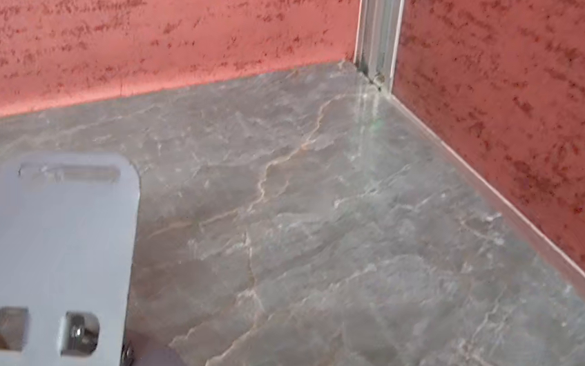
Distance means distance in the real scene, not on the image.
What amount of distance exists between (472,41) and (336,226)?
0.21 metres

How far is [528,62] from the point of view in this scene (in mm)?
355

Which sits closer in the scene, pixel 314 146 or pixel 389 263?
pixel 389 263

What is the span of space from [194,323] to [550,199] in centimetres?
27.5

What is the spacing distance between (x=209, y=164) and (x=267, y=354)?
157mm

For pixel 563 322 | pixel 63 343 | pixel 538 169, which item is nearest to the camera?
pixel 63 343

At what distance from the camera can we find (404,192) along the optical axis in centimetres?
33.1

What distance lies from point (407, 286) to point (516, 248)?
7.5cm

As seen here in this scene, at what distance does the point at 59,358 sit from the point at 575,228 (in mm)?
339

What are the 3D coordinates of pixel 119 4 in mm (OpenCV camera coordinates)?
(-160, -154, 412)

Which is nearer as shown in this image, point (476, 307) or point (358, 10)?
point (476, 307)

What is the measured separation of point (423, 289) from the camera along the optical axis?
0.880 ft

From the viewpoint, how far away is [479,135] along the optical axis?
421 mm

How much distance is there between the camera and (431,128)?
487 millimetres

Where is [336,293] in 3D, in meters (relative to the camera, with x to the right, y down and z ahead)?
(0.023, 0.057, 0.265)

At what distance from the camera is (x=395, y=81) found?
52.6 cm

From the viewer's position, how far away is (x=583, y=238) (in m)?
0.34

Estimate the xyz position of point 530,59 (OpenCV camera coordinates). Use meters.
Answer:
(0.172, -0.085, 0.352)

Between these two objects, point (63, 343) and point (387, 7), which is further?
point (387, 7)

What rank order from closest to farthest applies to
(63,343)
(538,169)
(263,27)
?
1. (63,343)
2. (538,169)
3. (263,27)

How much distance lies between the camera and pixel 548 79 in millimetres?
342

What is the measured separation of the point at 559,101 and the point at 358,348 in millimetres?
222

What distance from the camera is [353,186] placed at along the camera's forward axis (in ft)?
1.10
